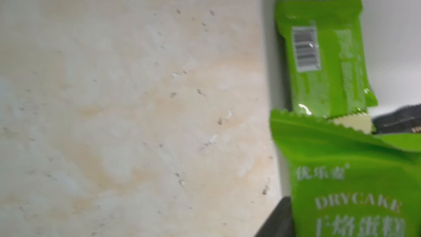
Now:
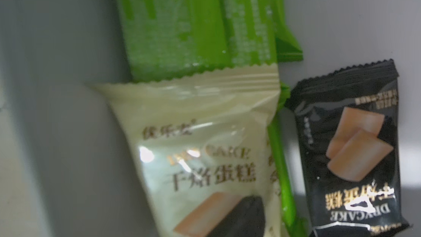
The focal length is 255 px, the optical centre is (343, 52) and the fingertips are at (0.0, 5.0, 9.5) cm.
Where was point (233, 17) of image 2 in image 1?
[347, 89]
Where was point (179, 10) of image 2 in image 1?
[321, 88]
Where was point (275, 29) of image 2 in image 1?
[366, 92]
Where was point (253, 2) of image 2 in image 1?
[357, 81]
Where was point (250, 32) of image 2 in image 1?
[355, 96]
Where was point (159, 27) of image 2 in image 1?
[311, 97]
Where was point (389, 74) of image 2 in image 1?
out of view
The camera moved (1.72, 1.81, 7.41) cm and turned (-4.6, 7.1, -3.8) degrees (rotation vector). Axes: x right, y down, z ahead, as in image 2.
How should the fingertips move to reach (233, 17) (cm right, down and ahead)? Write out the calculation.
Same point in image 1: (347, 89)
Lens distortion: small
Corrected for the turn = (347, 89) rotated by (4.6, -7.1, 3.8) degrees = (314, 68)
Disparity in x = 314 - 233 = 81 px
Pixels from centre = 314 - 343 = -29 px
Depth = (focal length * move right - pixels from centre * move ahead) / disparity = (255 * 1.72 - (-29) * 7.41) / 81 = (438.6 - (-214.89)) / 81 = 653.49 / 81 = 8.1 cm
Right of the camera = (x - centre x) * depth / focal length = (233 - 343) * 8.1 / 255 = -3.5 cm
Down from the camera = (y - centre y) * depth / focal length = (17 - 52) * 8.1 / 255 = -1.1 cm
Offset = (right, down, depth) - fingertips = (-3.5, -1.1, 8.1) - (0.0, 5.0, 9.5) = (-3.5, -6.1, -1.4) cm
Is that point where the fingertips would close? no
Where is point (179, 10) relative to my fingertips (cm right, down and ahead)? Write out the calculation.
Same point in image 1: (321, 88)
Lens distortion: small
Corrected for the turn = (321, 88) rotated by (4.6, -7.1, 3.8) degrees = (287, 65)
Disparity in x = 287 - 179 = 108 px
Pixels from centre = 287 - 343 = -56 px
Depth = (focal length * move right - pixels from centre * move ahead) / disparity = (255 * 1.72 - (-56) * 7.41) / 108 = (438.6 - (-414.96)) / 108 = 853.56 / 108 = 7.9 cm
Right of the camera = (x - centre x) * depth / focal length = (179 - 343) * 7.9 / 255 = -5.1 cm
Down from the camera = (y - centre y) * depth / focal length = (10 - 52) * 7.9 / 255 = -1.3 cm
Offset = (right, down, depth) - fingertips = (-5.1, -1.3, 7.9) - (0.0, 5.0, 9.5) = (-5.1, -6.3, -1.6) cm
Is that point where the fingertips would close? no
